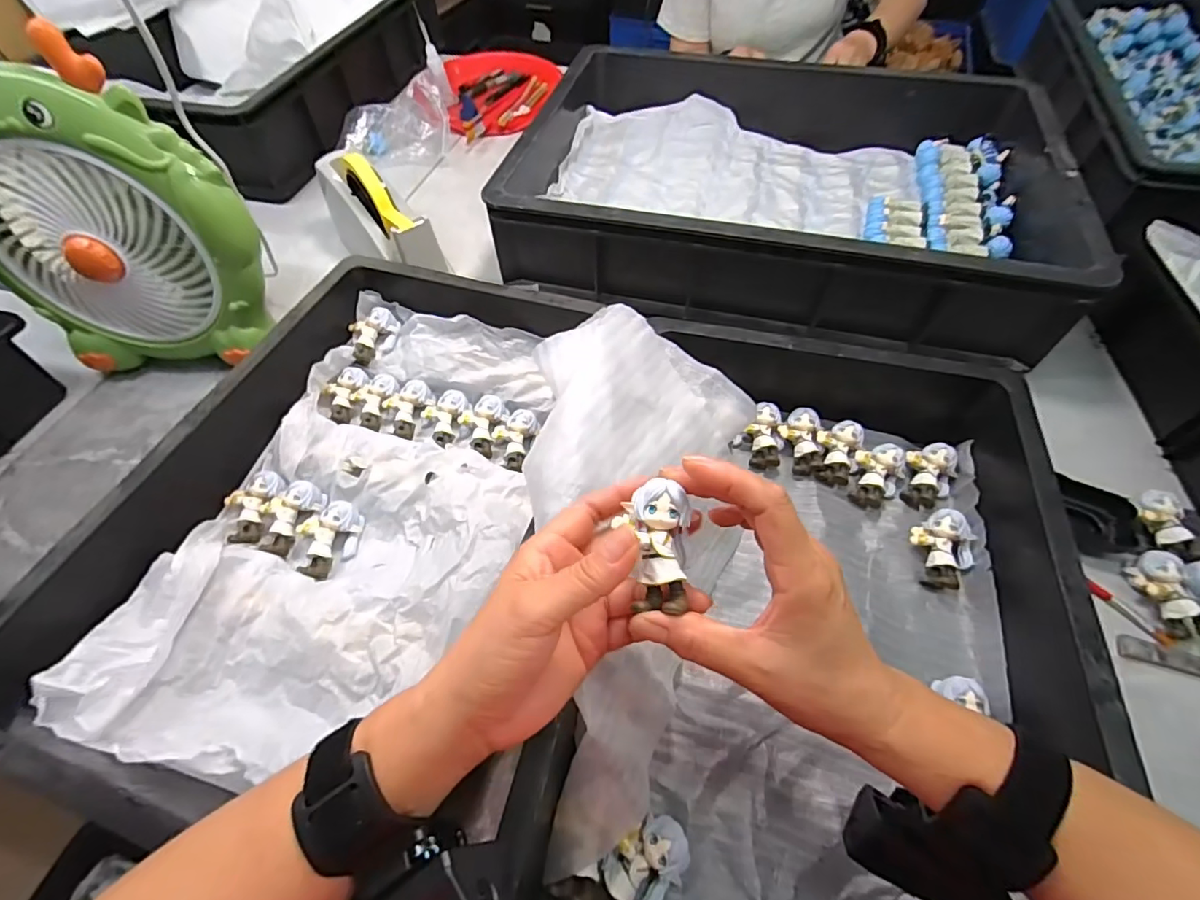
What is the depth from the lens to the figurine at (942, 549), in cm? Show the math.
Edges: (942, 508), (942, 589)
Real size parallel to the image plane ≈ 6.5 cm
Size in pixels = 589 − 508 = 81 px
Focal length ≈ 520 px
Depth = focal length × real size ÷ size in pixels = 520 × 6.5 ÷ 81 = 41.7 cm
